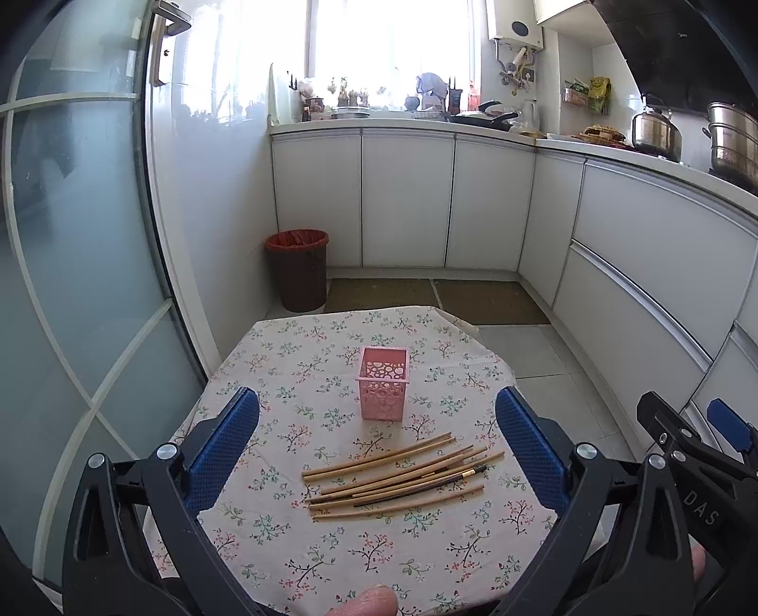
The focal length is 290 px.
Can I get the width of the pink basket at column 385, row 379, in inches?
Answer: approx. 2.7in
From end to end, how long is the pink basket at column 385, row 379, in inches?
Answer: approx. 4.7in
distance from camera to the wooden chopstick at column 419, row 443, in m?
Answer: approx. 0.411m
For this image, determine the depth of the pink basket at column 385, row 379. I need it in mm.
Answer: approx. 404mm
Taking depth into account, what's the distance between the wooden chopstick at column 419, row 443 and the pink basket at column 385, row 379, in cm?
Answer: approx. 11.9cm
